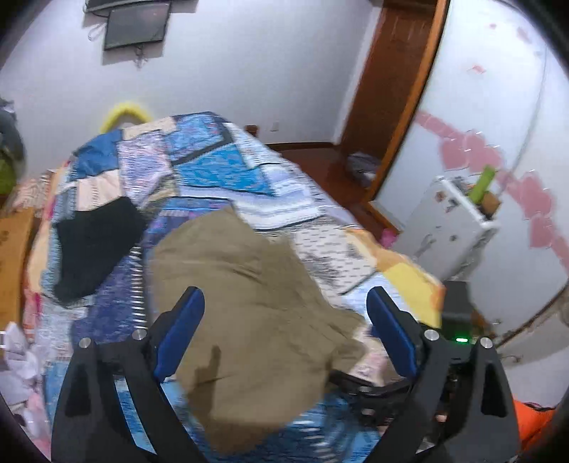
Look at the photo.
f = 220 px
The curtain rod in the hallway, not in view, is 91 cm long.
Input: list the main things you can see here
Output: A bed with a patchwork cover, an olive garment, a black cloth, a yellow cloth, an open doorway, a white door and the gripper.
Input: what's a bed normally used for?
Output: sleeping or resting
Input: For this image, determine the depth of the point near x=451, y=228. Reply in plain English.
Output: Maybe 761 millimetres.
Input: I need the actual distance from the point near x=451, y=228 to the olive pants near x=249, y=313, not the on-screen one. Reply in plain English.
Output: Close to 941 millimetres.
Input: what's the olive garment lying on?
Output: The olive garment is lying on a blue and white patchwork bedspread.
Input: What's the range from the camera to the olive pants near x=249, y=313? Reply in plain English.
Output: I'd say 232 millimetres.
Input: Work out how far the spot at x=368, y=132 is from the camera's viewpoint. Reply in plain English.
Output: Roughly 2026 millimetres from the viewpoint.
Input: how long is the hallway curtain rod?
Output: The hallway curtain rod is 91 cm long.
